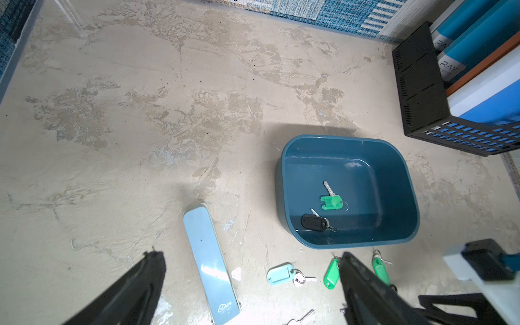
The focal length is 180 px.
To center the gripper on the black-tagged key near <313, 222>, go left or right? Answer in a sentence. The side of the gripper that the black-tagged key near <313, 222> is on is the right.
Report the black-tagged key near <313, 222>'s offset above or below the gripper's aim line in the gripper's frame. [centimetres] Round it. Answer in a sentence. The up/down move of the end effector in its own frame that lines it up with the black-tagged key near <313, 222> is 16 centimetres down.
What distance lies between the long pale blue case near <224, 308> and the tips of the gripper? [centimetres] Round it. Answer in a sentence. Right now, the long pale blue case near <224, 308> is 18 centimetres from the gripper tips.
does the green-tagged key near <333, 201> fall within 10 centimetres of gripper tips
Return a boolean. False
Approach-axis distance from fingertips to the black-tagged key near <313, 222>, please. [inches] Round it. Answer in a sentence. The approach depth from the fingertips to the black-tagged key near <313, 222> is about 7 inches.
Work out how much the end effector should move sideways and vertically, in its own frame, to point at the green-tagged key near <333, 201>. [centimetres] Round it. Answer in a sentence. The sideways and vertical offset from the gripper's axis to the green-tagged key near <333, 201> is 15 centimetres right and 14 centimetres down.
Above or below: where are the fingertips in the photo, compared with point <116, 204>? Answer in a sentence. The fingertips appear below point <116, 204> in the photo.
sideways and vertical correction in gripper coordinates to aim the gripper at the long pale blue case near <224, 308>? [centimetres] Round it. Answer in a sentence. The in-plane displacement from the gripper axis to the long pale blue case near <224, 308> amounts to 3 centimetres left and 17 centimetres down.
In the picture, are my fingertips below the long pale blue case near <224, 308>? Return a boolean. False.
